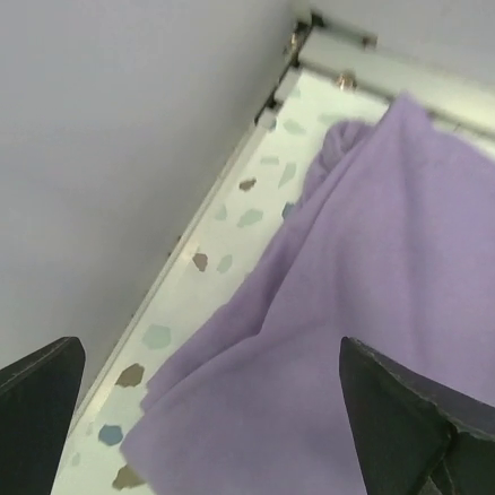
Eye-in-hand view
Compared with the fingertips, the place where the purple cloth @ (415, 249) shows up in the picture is higher.
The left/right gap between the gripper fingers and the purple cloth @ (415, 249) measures 10 cm right.
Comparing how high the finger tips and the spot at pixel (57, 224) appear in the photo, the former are lower.
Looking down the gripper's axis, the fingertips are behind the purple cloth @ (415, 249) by 7 cm.
